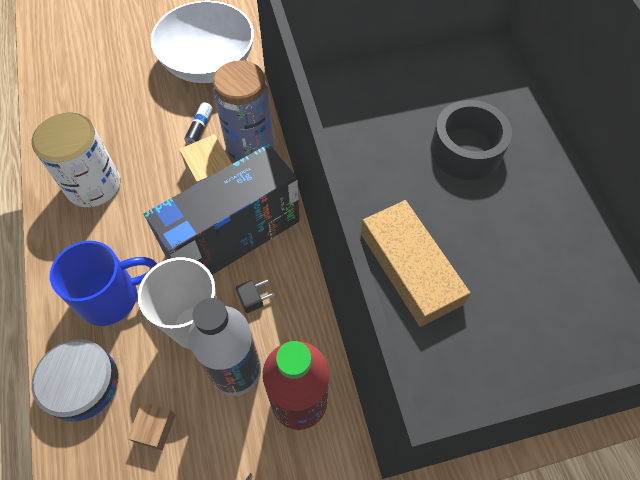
<question>Tell me which of the cup at (175,295) and the bowl at (201,39) sits nearer to the lens.</question>
<answer>The cup.</answer>
<question>Farther one, the plug at (251,295) or the surface at (392,157)?</question>
<answer>The surface at (392,157).</answer>
<question>What is the distance between the camera and the surface at (195,418)? I need it in cm. Round it.</question>
<answer>64 centimeters.</answer>
<question>How far away does the can at (75,380) sit from the point where this was shot? I need it in cm. Round it.</question>
<answer>62 centimeters.</answer>
<question>Depth to the surface at (512,300), please. I need it in cm. Round it.</question>
<answer>70 centimeters.</answer>
